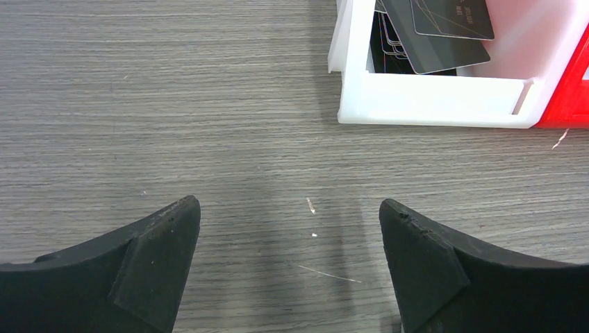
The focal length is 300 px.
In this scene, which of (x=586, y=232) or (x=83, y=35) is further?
(x=83, y=35)

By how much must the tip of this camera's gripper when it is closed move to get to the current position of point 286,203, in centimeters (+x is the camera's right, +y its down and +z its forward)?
(-0.2, 0.3, 3.3)

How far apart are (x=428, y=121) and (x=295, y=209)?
3.72 inches

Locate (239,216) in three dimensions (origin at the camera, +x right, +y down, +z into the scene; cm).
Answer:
(-3.2, 2.9, 17.8)

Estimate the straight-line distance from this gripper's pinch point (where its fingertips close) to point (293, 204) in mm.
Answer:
33

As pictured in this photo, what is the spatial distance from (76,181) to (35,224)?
31mm

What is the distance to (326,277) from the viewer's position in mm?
169

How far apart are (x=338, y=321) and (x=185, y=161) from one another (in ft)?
0.42

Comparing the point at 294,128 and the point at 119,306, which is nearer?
the point at 119,306

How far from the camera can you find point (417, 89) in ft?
0.55

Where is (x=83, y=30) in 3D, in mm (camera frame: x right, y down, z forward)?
(-154, -101, 216)

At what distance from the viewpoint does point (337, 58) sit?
0.19 metres

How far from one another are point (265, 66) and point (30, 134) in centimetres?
15.7

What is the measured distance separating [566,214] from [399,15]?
16.8 cm

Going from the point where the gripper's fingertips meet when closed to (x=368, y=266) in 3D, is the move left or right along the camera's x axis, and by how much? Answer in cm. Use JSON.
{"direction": "right", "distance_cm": 4.5}

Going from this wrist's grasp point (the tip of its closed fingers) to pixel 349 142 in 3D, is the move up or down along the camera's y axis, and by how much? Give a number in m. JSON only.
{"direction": "up", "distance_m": 0.035}

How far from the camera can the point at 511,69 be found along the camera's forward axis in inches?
7.16

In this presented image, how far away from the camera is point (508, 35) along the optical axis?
184mm

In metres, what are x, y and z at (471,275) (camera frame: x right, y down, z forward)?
(0.043, 0.026, 0.072)

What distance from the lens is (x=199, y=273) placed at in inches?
6.54

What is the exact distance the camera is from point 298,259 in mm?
172

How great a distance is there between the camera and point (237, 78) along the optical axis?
21.0cm

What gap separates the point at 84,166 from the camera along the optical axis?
18.2cm

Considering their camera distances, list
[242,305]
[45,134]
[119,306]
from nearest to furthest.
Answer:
[119,306], [242,305], [45,134]

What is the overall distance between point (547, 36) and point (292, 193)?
0.541 feet

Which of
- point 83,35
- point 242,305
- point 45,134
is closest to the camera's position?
point 242,305

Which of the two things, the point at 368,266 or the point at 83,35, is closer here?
the point at 368,266
